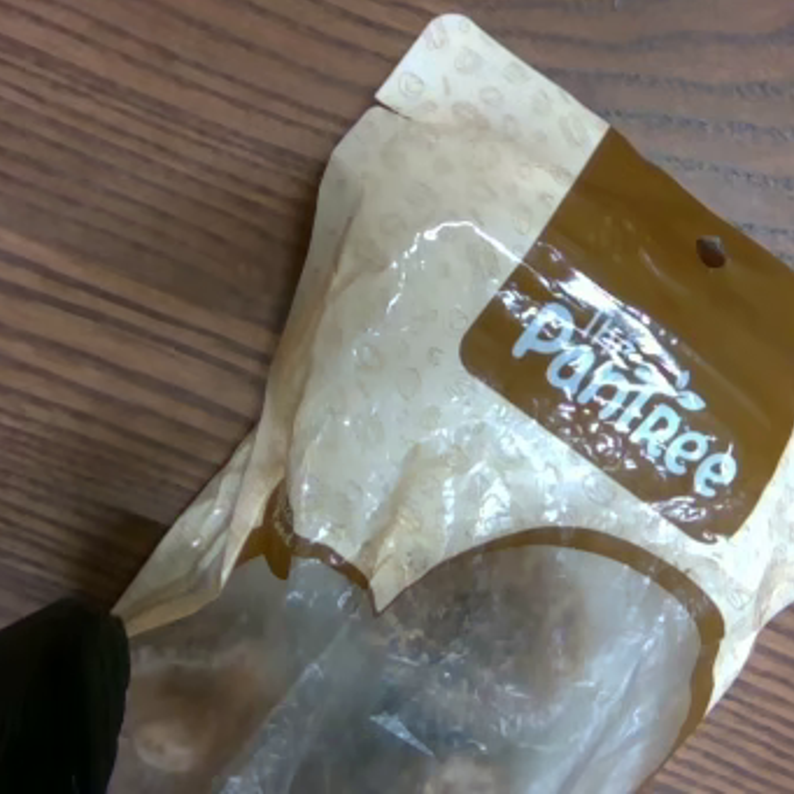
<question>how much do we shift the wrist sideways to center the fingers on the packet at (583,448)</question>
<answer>0.022 m right.</answer>
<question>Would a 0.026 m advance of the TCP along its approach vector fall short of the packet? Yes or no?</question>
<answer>Yes.</answer>
